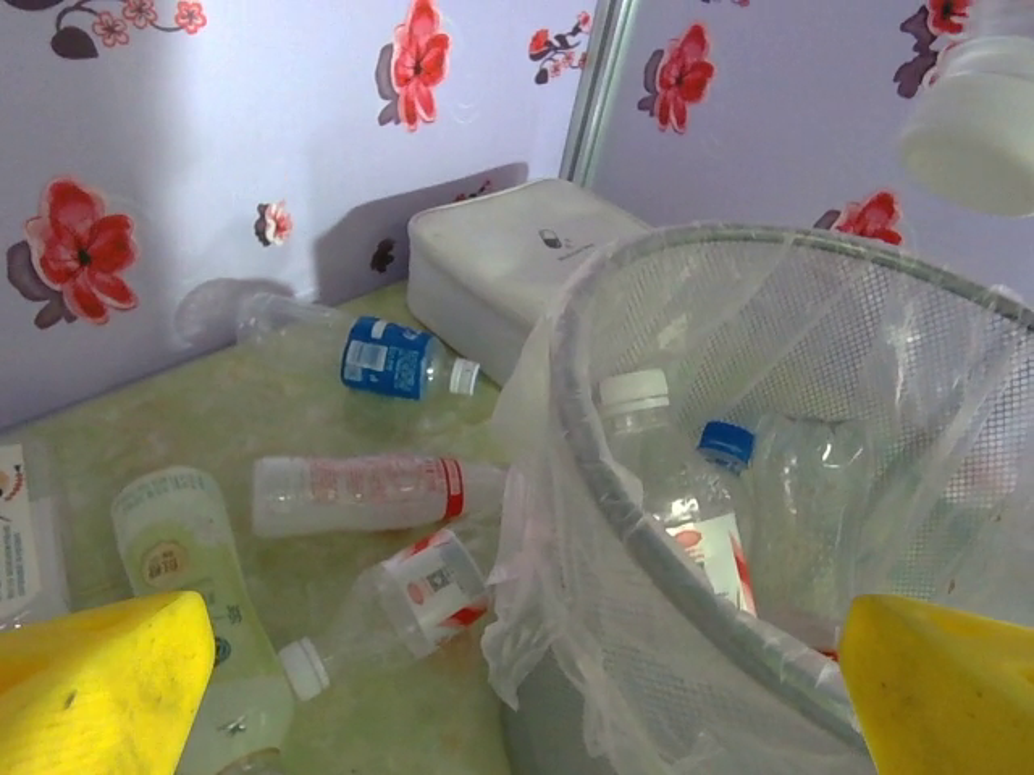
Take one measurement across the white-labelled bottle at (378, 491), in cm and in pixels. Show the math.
Physical size ≈ 5.2 cm
Endpoints: (378, 456), (379, 530)
Size in pixels = √((379 - 378)² + (530 - 456)²) = 74 px
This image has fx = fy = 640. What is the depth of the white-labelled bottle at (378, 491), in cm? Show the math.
Depth = focal length · physical size / size in pixels = 640 · 5.2 / 74 = 45.0 cm
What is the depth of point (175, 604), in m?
0.086
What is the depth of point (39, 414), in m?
0.512
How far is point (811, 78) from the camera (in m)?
0.650
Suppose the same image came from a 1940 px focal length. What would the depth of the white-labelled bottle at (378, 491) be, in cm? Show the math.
Depth = focal length · physical size / size in pixels = 1940 · 5.2 / 74 = 136.3 cm
